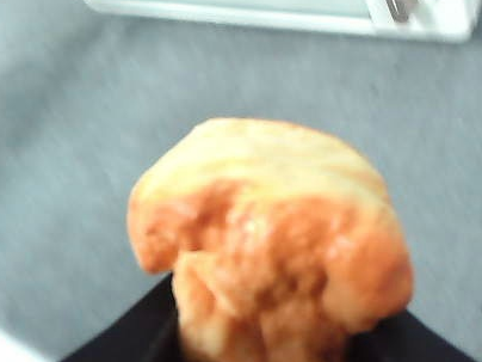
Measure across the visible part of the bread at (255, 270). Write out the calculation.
Actual size ~ 3.8 cm
Endpoints: (178, 309), (390, 203)
Size in the image = sqrt((390 - 178)**2 + (309 - 203)**2) = 237 px
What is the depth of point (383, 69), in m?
0.394
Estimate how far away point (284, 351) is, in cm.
7.9
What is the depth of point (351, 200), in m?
0.081
